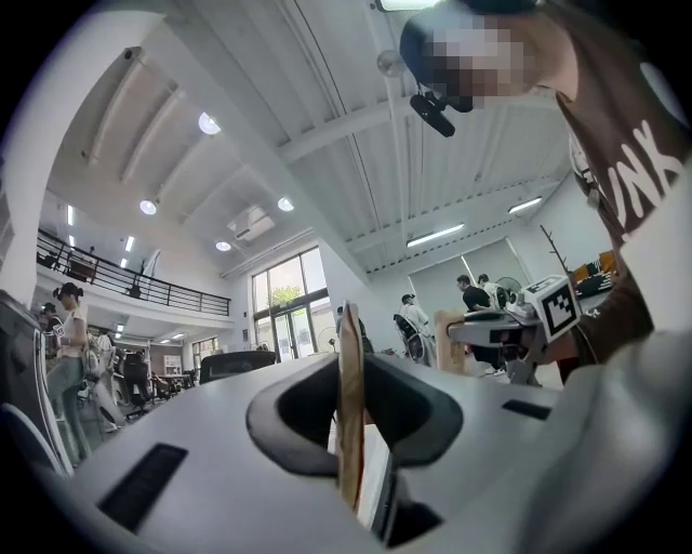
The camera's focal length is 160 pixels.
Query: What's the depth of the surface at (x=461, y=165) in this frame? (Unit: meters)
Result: 1.799 m
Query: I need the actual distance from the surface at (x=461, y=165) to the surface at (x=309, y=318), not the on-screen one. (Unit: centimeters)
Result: 532.1 cm
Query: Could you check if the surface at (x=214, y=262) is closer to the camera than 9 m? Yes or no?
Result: yes
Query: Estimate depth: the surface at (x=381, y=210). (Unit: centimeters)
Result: 241.4 cm
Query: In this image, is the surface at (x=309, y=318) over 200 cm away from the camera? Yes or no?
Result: yes
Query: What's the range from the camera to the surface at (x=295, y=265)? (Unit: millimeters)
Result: 6003 mm
